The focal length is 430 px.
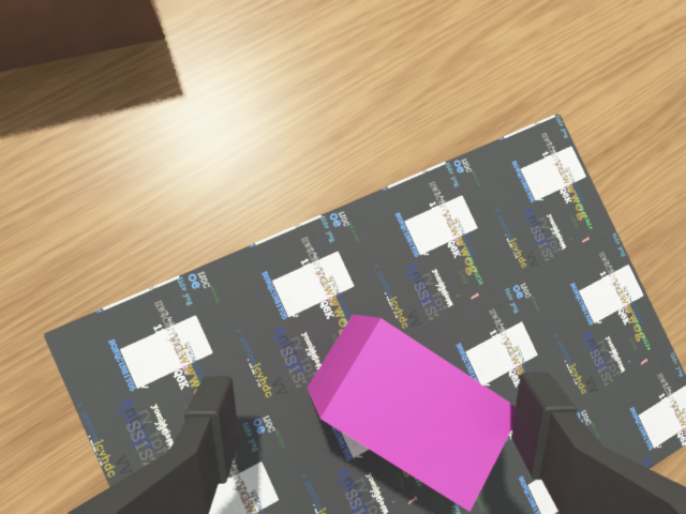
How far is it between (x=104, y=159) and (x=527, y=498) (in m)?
0.242

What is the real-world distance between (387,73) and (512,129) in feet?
0.242

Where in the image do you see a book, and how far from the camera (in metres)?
[419, 261], 0.192 metres

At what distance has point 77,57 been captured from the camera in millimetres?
197

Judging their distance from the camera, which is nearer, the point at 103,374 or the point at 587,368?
the point at 103,374

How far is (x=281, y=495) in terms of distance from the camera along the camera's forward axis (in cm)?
17.2

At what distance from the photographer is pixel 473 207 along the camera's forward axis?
19.9 cm

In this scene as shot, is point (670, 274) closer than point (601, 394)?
No

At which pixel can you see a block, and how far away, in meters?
(412,408), 0.135 meters

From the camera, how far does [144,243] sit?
7.61 inches

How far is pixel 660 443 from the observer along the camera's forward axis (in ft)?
0.663

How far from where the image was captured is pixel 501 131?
9.04 inches

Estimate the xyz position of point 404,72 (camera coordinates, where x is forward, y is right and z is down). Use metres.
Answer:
(0.224, 0.032, -0.097)

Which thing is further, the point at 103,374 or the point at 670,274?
the point at 670,274

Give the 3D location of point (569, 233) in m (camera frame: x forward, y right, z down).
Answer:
(0.206, 0.109, -0.011)

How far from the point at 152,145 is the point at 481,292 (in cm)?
16.6

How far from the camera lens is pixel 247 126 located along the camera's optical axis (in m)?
0.207

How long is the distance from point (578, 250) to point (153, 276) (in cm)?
19.9

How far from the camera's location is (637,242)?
23.6 centimetres
